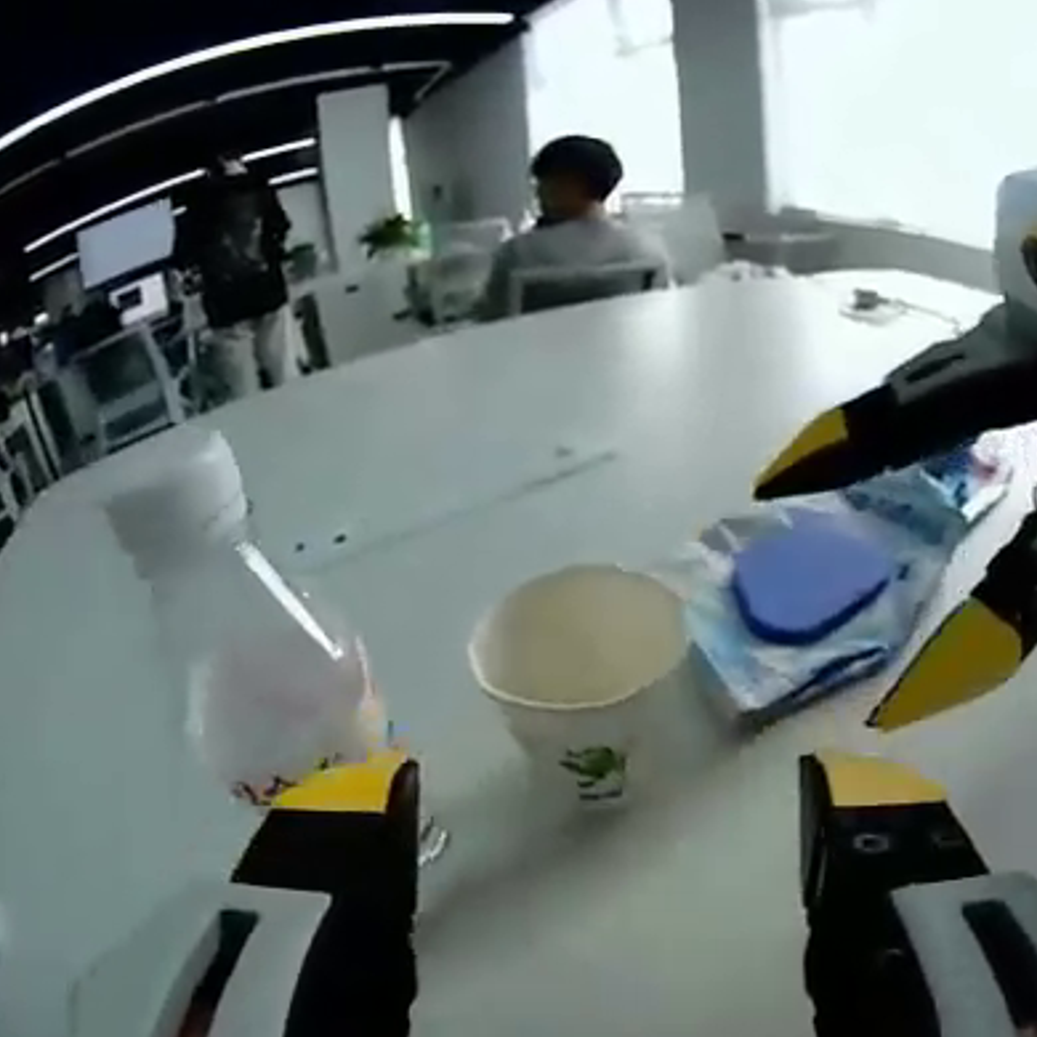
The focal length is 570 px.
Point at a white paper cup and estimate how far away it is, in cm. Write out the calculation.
Pixel: (580, 655)
Opposite edges: (513, 731), (682, 620)
Span in the image = sqrt((682 - 513)^2 + (731 - 620)^2) = 202 px
Physical span ≈ 6.7 cm
Depth = focal length * physical span / span in the image = 570 * 6.7 / 202 = 18.9 cm
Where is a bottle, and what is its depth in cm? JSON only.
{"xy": [280, 705], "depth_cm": 10.9}
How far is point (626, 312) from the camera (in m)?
0.959
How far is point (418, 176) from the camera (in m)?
5.070
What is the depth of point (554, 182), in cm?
127.1
